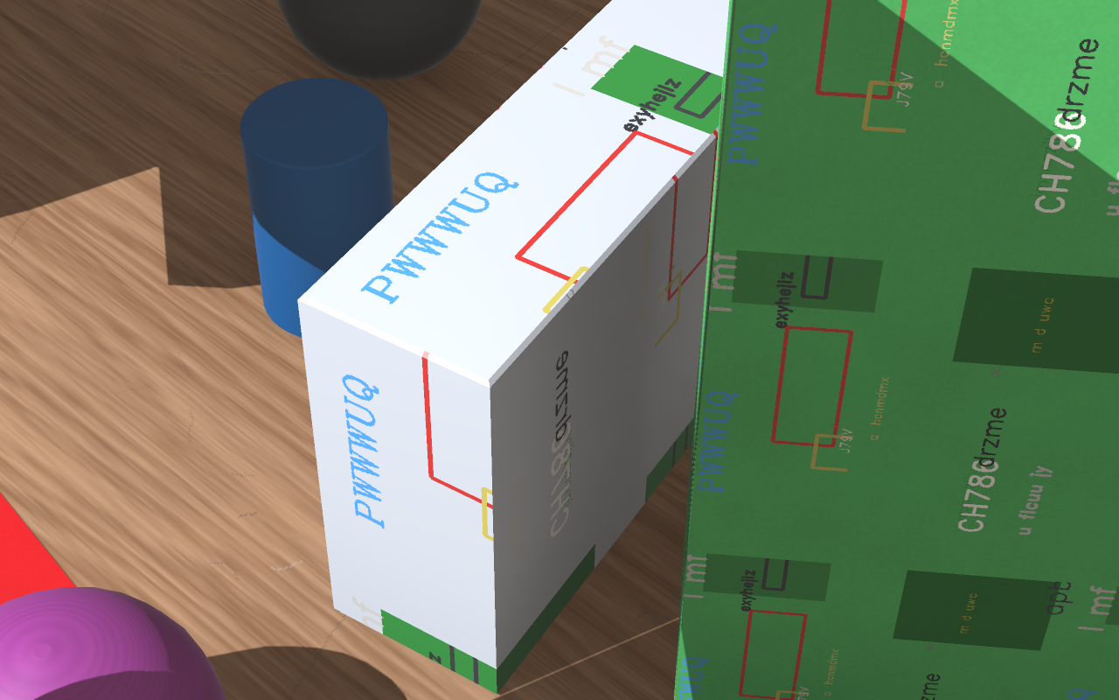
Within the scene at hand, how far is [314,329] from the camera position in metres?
0.34

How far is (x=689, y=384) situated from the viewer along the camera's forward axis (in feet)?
1.37

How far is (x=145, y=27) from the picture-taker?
549 millimetres

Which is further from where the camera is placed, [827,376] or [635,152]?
[635,152]

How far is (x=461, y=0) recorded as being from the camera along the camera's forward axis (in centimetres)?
50.5

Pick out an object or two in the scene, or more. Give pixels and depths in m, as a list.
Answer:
- cylinder (312, 183): 0.425 m

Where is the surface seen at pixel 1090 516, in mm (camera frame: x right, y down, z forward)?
(90, 28, 328)

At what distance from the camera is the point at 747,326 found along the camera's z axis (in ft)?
1.00

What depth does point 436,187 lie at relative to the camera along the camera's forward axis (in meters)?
0.36

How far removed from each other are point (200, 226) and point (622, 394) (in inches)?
6.01

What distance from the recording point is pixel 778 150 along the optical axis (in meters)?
0.28

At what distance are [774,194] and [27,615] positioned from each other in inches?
5.86

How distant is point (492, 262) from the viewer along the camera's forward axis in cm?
34.6

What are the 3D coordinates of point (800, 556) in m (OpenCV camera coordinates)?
(0.043, 0.037, 0.343)

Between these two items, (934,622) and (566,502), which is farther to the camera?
(566,502)

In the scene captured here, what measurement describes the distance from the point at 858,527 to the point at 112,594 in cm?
13.3

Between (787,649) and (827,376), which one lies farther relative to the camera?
(787,649)

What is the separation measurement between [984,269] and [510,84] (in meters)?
0.26
